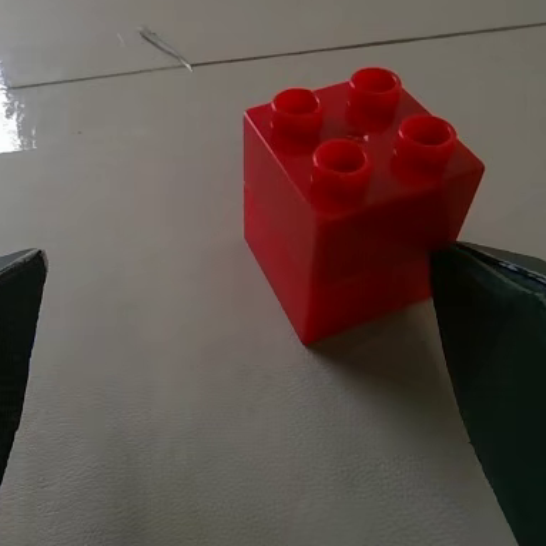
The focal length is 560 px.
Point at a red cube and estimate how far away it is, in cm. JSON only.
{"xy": [362, 181], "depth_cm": 8.4}
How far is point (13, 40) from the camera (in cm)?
20.5
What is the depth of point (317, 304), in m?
0.103
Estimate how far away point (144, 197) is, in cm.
14.3
